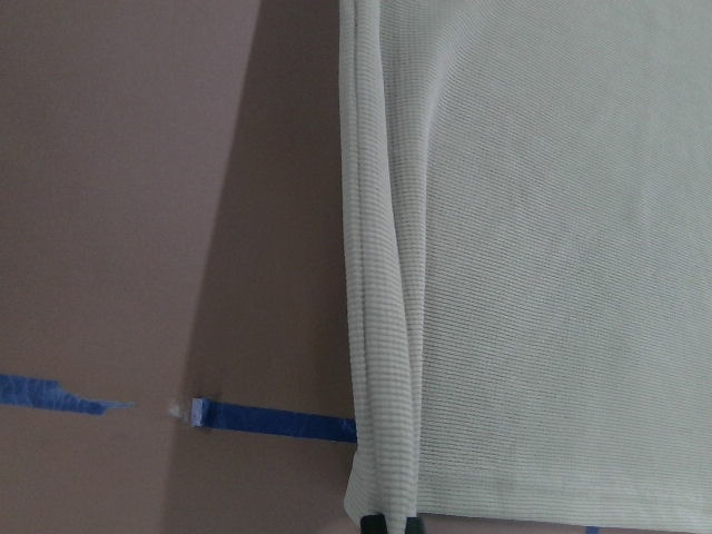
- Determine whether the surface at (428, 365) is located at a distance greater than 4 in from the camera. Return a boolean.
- true
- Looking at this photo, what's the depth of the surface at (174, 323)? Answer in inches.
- Close to 8 in.
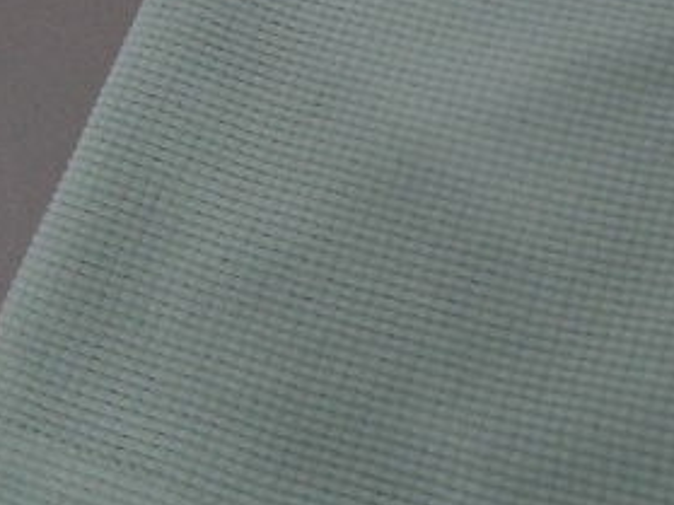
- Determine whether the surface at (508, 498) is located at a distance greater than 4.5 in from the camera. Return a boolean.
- true
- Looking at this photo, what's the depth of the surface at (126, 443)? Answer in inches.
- Close to 7 in.
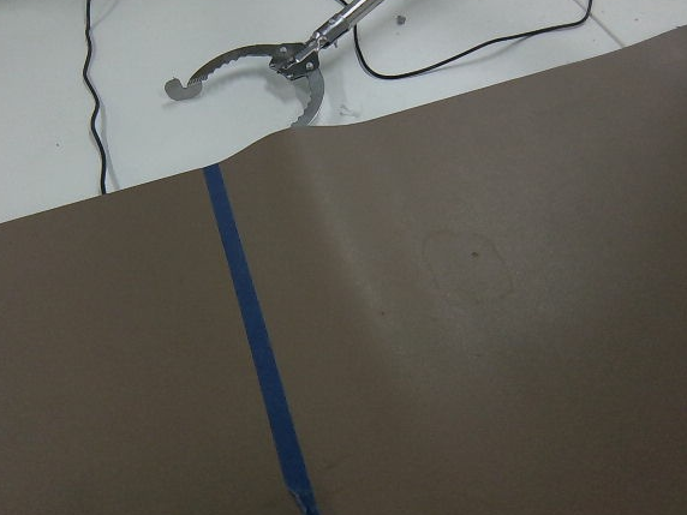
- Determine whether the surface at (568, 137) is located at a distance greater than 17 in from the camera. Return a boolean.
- false
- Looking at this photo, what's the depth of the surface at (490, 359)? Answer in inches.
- Close to 10 in.
